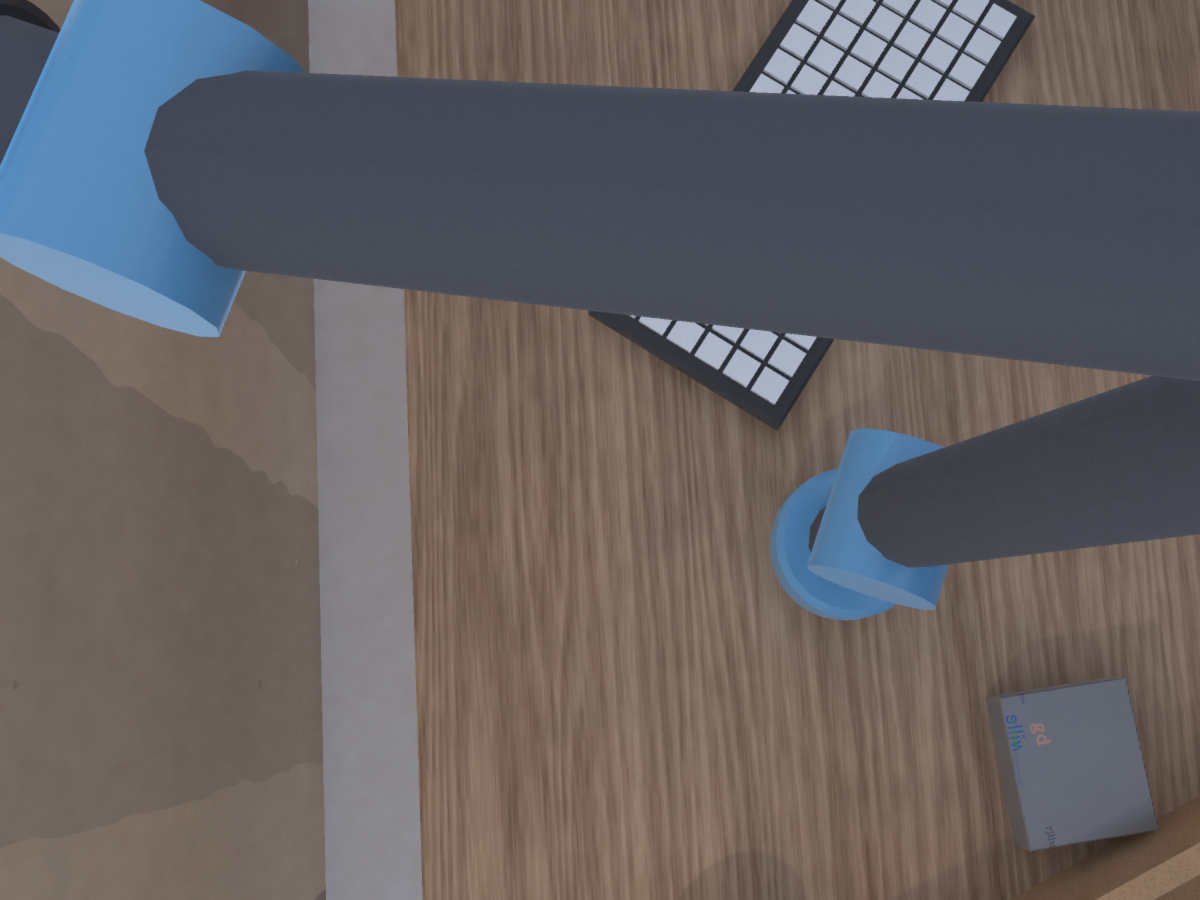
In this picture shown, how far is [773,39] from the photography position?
2.741 ft

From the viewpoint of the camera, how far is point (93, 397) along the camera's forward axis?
2.936 feet

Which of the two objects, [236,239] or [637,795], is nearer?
[236,239]

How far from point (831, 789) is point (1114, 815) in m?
0.150

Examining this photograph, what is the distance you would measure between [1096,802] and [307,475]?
1.049 meters

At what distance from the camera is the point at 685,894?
76.6 centimetres

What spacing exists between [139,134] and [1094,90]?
678 millimetres

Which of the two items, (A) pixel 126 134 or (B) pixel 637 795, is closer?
(A) pixel 126 134

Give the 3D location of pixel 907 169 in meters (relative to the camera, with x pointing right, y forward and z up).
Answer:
(0.057, 0.255, 0.052)

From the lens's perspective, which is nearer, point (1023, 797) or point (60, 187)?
point (60, 187)

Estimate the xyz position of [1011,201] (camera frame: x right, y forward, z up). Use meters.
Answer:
(0.073, 0.247, 0.044)

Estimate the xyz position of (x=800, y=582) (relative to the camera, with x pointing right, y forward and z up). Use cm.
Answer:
(11.0, 76.0, -7.3)

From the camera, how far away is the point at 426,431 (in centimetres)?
80.8

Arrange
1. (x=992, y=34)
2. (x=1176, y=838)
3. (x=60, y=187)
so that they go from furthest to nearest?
(x=992, y=34), (x=1176, y=838), (x=60, y=187)

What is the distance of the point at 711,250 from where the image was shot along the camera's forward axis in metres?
0.272

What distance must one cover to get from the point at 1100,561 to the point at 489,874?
0.390 m

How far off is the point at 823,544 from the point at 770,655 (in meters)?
0.156

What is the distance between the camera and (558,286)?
295mm

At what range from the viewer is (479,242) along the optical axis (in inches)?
11.62

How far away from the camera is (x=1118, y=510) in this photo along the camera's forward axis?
1.352ft

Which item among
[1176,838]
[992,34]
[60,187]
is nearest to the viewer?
[60,187]

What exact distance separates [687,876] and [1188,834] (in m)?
0.264

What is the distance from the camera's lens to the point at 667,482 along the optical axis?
0.804m
